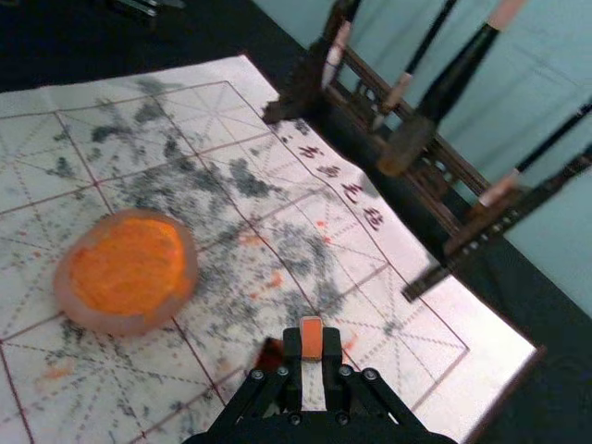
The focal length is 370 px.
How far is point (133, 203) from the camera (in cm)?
31.7
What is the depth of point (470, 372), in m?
0.306
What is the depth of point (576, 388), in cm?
32.4
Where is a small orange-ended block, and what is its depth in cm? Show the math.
Pixel: (311, 324)
Edges: (311, 316), (311, 359)
Apparent size = 359 − 316 = 43 px
Physical size ≈ 1.7 cm
Distance from the camera = focal length × physical size / apparent size = 370 × 1.7 / 43 = 14.6 cm
